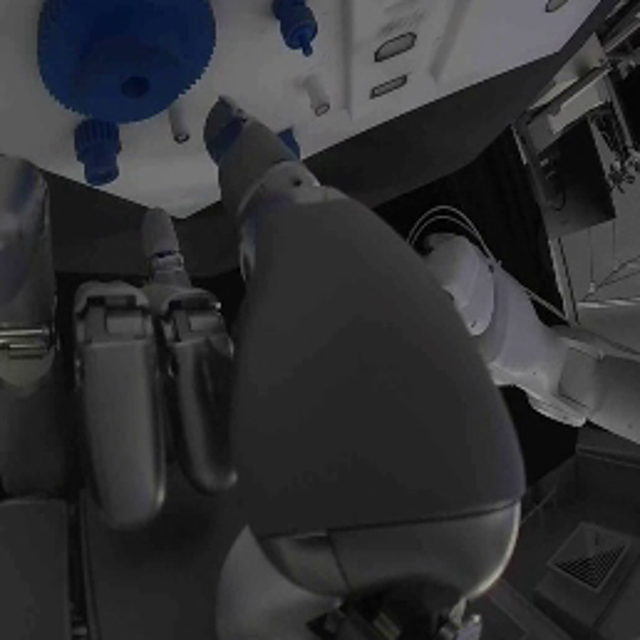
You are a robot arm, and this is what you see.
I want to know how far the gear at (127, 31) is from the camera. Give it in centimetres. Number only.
6.5
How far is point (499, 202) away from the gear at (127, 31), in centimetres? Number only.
150.4
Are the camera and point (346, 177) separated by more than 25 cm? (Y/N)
Y.
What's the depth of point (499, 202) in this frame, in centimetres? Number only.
128.5
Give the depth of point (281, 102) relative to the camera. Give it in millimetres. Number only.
170
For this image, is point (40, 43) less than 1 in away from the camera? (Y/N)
N.
